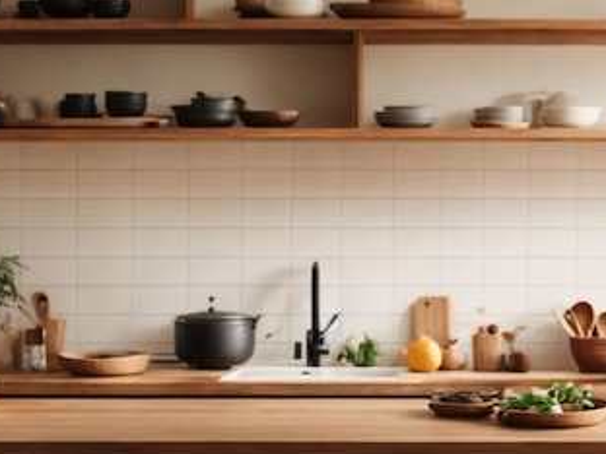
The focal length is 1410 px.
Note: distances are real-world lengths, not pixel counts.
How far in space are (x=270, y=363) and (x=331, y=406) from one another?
1.02 m

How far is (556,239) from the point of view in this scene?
211 inches

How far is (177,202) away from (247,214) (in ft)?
0.89

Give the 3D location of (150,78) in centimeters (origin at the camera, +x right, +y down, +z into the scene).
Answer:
(-58, -57, 542)

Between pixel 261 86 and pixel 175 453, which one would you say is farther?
pixel 261 86

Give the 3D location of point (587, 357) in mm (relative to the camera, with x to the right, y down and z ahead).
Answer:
(1027, 473, 5056)

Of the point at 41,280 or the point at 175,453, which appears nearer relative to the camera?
the point at 175,453

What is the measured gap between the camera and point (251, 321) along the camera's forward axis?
17.1 ft

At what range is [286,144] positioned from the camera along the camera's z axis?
541cm

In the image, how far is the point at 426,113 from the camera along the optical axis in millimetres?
5062

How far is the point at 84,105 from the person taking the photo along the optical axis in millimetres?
5170

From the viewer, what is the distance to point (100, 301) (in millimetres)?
5453

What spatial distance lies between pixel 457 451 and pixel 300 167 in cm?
199

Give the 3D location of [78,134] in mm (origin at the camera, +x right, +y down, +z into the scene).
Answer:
(-804, -331, 5114)

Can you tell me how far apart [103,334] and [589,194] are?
193 cm

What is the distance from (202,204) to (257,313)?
0.47 metres

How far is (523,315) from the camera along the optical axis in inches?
211

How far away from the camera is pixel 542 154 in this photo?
17.5 ft

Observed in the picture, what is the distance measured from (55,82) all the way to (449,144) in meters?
1.52

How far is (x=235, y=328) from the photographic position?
515cm
